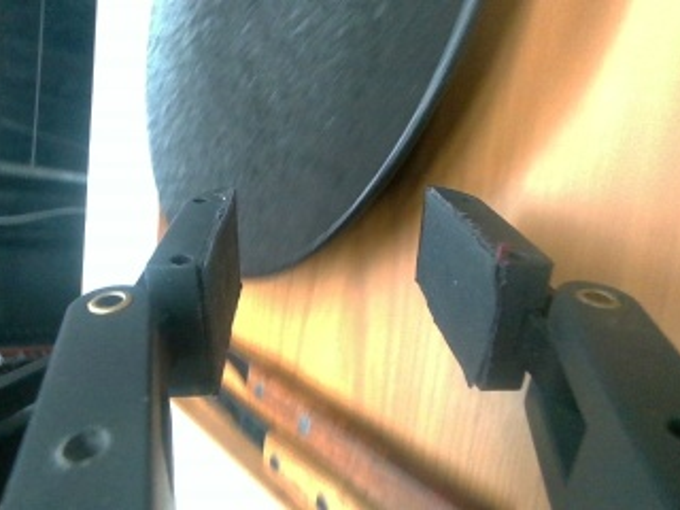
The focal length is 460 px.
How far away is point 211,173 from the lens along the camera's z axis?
0.21 metres

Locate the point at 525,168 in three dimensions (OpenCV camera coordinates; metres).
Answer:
(0.042, -0.020, 0.109)

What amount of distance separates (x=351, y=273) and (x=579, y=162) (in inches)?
2.91

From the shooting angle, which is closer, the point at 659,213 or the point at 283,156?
the point at 659,213

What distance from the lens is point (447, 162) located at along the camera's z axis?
124 millimetres

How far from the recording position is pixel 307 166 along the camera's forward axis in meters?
0.16

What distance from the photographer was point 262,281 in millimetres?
191

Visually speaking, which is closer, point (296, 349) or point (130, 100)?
point (296, 349)

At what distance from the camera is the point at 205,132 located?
0.697 feet

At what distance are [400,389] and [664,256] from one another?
0.08m

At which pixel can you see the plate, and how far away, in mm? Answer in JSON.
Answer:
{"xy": [302, 105], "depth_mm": 160}

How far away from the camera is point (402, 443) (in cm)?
14.0

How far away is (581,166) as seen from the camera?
0.328 ft

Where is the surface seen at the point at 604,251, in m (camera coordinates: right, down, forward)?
(0.054, -0.001, 0.098)

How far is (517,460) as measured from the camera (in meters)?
0.11

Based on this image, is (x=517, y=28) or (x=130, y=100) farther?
(x=130, y=100)

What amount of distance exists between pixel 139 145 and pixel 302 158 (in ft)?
0.58

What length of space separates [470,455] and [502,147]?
79 mm
